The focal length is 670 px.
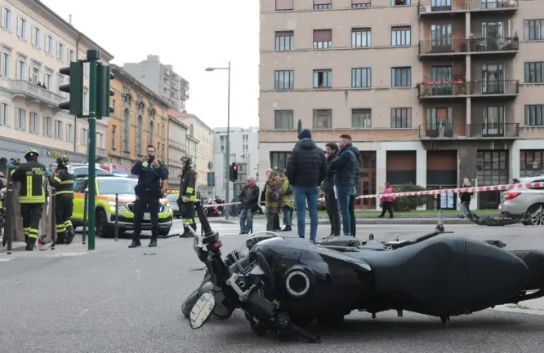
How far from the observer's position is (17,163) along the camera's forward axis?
13.5 metres

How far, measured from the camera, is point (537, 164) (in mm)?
43286

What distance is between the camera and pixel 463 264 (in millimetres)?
4199

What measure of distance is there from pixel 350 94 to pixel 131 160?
1598 inches

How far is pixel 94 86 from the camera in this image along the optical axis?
36.6 feet

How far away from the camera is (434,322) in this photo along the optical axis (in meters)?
4.75

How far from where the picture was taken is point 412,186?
3737cm

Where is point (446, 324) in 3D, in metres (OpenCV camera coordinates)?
(1.20, 1.01, 4.53)

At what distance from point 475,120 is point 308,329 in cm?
4197

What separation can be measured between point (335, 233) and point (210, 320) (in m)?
7.83

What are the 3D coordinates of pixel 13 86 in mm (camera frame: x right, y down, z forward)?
(-18030, -6262, 47089)

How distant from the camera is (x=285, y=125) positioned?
46003 mm

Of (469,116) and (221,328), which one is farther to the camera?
(469,116)

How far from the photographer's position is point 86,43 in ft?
205

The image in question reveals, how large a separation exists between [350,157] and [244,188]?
9142 mm

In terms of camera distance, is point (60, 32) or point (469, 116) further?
point (60, 32)

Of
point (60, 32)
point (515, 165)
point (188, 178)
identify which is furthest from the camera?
point (60, 32)

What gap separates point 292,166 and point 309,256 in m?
6.77

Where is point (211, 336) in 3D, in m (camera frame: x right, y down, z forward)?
(-0.40, 1.07, 4.43)

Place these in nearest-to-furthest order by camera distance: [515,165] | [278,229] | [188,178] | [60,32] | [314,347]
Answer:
[314,347] → [188,178] → [278,229] → [515,165] → [60,32]

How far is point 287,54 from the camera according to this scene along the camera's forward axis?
46.0 m

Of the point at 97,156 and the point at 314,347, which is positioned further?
the point at 97,156

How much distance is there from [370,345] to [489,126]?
138 feet
